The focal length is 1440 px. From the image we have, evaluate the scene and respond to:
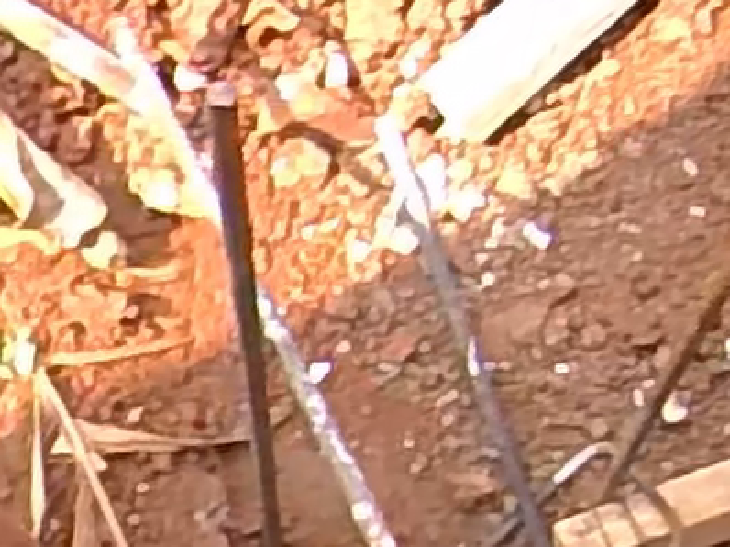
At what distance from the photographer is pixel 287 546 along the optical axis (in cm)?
106.7

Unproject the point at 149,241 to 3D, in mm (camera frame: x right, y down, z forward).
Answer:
(-155, -23, 1030)

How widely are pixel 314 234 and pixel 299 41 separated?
0.143m

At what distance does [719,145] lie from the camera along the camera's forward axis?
1089mm

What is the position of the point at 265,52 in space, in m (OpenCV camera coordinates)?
(-0.073, -0.162, 1.050)

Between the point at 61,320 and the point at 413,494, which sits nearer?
the point at 61,320

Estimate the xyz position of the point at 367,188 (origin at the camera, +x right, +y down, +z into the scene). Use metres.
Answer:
(0.002, -0.063, 1.066)

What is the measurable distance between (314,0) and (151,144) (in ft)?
0.569

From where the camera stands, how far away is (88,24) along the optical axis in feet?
3.291

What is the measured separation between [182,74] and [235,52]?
0.046 m

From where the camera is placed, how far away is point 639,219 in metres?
1.097

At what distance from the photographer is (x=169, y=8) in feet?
3.338

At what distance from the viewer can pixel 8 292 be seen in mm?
993

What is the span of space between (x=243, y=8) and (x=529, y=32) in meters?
0.208

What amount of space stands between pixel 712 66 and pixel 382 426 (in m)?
0.362

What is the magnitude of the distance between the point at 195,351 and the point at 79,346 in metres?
0.088

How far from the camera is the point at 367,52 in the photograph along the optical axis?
1.072 metres

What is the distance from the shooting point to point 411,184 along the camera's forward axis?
106.6cm

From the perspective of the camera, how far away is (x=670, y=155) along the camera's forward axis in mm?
1093
